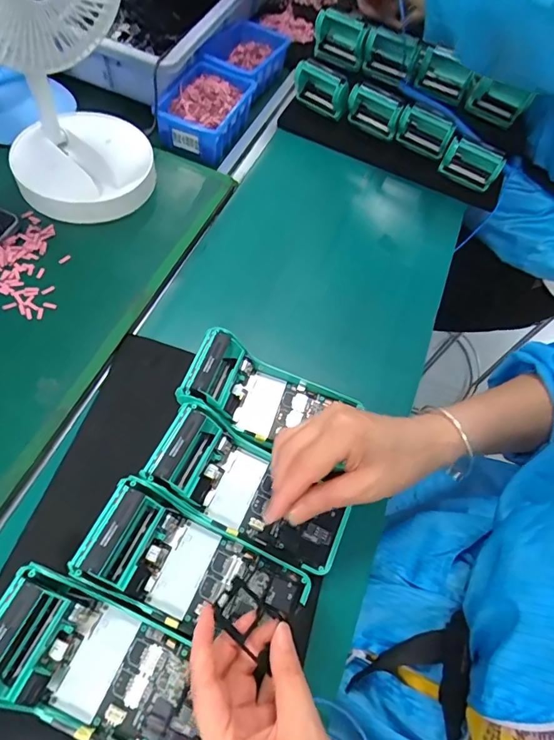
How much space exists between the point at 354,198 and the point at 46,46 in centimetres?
40.0

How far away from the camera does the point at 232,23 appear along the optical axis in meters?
0.68

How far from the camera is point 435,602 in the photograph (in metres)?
0.38

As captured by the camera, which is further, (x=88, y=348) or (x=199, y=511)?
(x=88, y=348)

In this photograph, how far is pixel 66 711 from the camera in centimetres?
30.4

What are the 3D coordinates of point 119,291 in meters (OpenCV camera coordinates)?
(-0.170, -0.085, 0.476)

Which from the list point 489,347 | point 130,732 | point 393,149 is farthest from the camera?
point 489,347

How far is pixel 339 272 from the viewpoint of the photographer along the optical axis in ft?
2.24

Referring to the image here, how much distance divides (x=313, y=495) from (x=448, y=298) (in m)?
0.65

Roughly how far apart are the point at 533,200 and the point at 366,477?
0.65m

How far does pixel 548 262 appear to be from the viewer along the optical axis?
0.74 m

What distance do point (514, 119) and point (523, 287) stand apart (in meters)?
0.27

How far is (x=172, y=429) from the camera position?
355mm

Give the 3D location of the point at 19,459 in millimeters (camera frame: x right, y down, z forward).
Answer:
(-221, 77, 378)

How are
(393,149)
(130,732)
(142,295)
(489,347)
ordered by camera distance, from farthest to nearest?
(489,347)
(393,149)
(142,295)
(130,732)

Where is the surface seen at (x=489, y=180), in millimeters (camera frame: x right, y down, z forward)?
(302, -269, 629)

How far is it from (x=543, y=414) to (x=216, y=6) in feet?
2.29

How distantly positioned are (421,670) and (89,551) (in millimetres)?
286

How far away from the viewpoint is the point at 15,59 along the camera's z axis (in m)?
0.47

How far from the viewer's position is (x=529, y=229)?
0.73 meters

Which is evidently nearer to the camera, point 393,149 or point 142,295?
point 142,295

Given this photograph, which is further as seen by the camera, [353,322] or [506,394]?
[353,322]

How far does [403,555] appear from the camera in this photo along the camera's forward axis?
1.406ft
